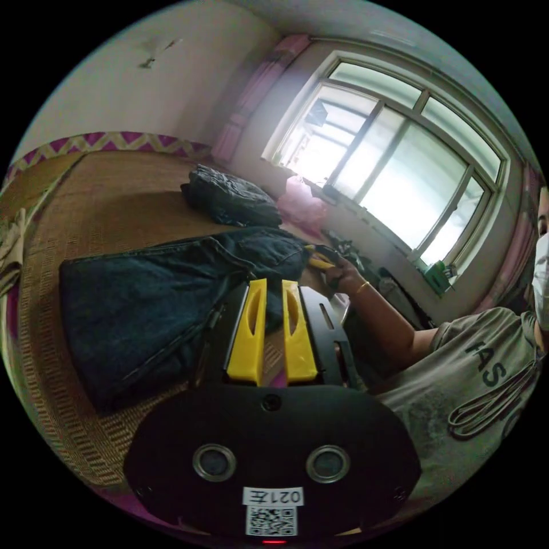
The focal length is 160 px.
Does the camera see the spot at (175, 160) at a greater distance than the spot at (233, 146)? no
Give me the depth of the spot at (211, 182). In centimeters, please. around 49.3 centimeters
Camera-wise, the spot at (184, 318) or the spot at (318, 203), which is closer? the spot at (184, 318)
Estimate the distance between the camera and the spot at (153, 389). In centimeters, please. around 14.8 centimeters
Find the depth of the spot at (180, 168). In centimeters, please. around 95.5 centimeters
